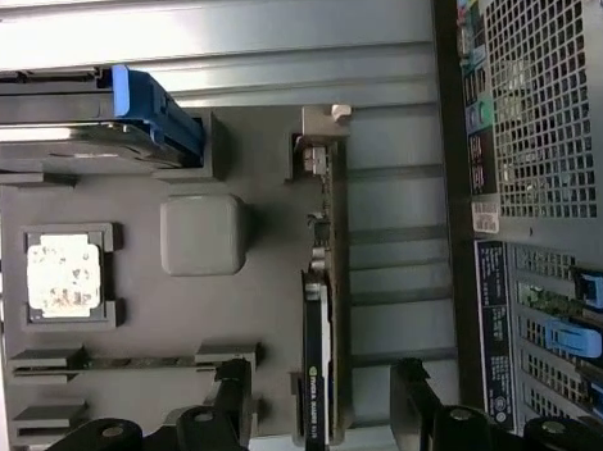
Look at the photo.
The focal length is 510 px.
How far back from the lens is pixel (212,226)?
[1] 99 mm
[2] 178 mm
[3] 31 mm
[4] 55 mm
2
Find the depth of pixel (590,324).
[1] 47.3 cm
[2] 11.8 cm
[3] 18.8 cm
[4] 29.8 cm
3
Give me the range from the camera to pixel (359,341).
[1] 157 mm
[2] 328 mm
2
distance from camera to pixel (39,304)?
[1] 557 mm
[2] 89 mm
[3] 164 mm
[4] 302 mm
4
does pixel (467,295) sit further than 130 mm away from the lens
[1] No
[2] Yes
2
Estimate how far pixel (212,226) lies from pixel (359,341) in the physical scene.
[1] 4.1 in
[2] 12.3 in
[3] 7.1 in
3
